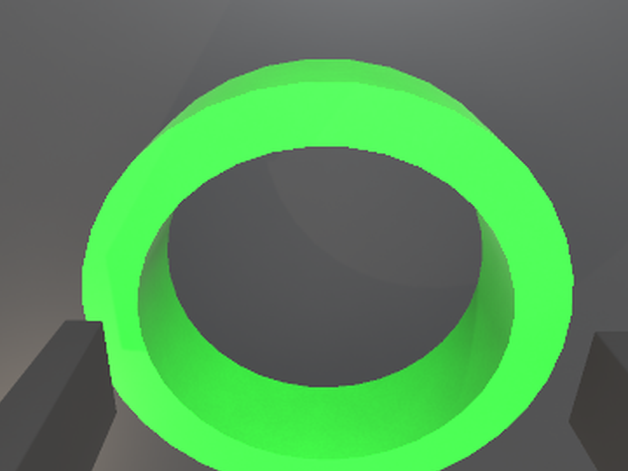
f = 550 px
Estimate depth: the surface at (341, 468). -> It's about 0.130 meters away.
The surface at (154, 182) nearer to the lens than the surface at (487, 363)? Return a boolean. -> true
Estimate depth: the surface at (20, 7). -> Looks like 0.107 meters.
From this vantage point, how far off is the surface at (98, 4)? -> The depth is 0.107 meters.
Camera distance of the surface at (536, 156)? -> Somewhere near 0.120 meters.
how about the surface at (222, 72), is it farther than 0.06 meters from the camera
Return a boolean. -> true
